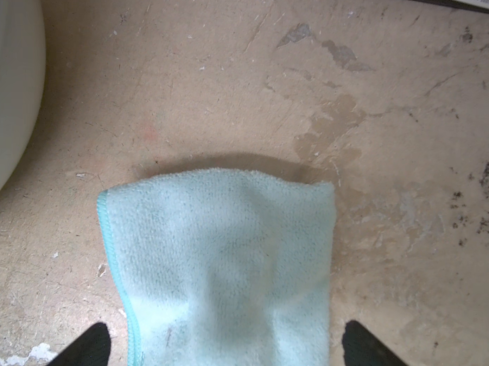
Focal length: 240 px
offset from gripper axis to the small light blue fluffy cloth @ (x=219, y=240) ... 4 millimeters to the left and 3 millimeters up
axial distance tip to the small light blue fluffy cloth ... 57 millimeters
